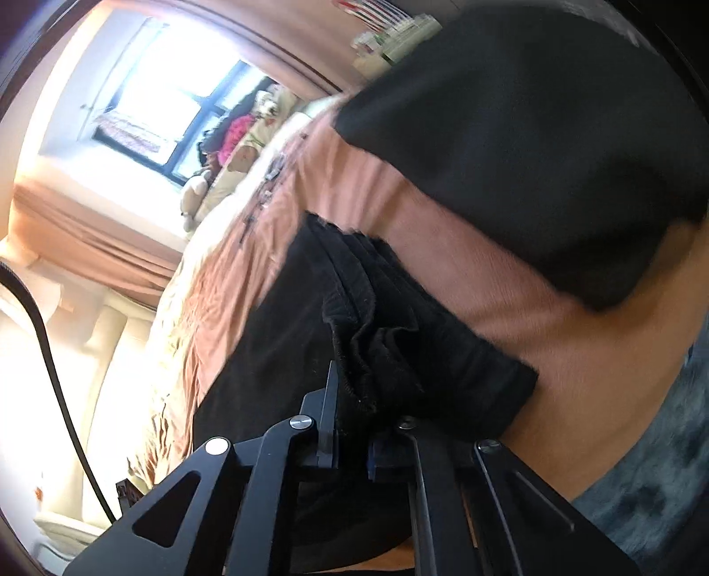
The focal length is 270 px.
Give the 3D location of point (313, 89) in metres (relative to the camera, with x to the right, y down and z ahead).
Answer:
(-0.198, -1.091, 1.158)

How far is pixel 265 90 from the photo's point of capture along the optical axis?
4.032 ft

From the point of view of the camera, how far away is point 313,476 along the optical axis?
0.073 metres

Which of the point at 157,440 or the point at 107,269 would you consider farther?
the point at 107,269

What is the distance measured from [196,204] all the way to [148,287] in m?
0.737

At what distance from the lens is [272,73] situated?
1.062 meters

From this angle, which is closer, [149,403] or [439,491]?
[439,491]

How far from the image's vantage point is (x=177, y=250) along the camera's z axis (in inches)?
62.41

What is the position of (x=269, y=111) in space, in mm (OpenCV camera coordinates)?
(-429, -993, 1199)

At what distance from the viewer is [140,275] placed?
1500mm

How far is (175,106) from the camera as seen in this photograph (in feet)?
5.098

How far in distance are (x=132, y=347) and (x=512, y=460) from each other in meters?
2.013

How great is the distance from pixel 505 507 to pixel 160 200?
222.4 cm

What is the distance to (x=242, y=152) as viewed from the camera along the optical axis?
4.133 ft

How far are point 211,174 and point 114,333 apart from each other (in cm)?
118.8

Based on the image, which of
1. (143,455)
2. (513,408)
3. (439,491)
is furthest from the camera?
(143,455)

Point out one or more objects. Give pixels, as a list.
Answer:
- bunched waistband [376,336]

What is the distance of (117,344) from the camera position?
1339 millimetres
